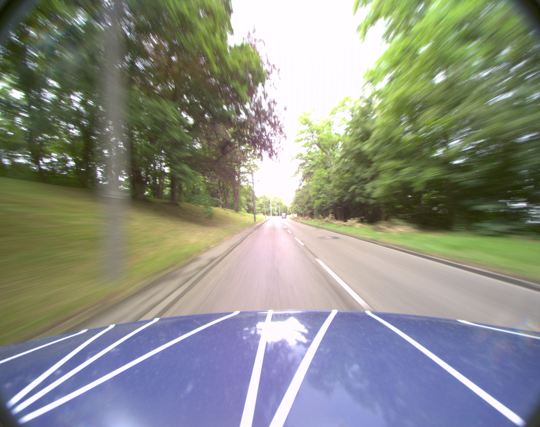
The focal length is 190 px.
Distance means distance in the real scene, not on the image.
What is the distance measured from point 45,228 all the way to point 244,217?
31964 mm

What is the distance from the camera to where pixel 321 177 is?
87.1 feet

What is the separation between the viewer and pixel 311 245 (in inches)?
377

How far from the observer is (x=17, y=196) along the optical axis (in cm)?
726

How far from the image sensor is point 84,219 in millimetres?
7440

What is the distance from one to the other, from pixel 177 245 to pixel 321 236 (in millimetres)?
8874

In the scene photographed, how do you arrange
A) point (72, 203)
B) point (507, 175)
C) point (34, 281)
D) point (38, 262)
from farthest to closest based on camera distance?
point (72, 203) → point (507, 175) → point (38, 262) → point (34, 281)

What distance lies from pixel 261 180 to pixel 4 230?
147 ft

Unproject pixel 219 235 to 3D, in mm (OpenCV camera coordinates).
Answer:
(-3523, 1355, 13012)

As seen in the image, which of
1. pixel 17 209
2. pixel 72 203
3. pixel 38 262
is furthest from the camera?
pixel 72 203

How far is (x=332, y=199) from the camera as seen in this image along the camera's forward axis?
22263mm

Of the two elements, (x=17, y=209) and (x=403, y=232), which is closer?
(x=17, y=209)

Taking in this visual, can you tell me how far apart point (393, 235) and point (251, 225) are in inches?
723

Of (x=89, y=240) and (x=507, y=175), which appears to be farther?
(x=507, y=175)

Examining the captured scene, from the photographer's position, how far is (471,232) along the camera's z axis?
8.23 meters

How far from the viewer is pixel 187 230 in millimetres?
12034

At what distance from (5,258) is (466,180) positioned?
43.9 ft

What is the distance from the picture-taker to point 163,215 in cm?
1329

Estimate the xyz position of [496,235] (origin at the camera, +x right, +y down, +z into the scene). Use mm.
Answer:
(8676, 745, 7307)

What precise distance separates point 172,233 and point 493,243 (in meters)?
13.0

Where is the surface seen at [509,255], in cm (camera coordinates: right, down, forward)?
(617, 101, 490)

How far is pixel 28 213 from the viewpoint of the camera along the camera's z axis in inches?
238
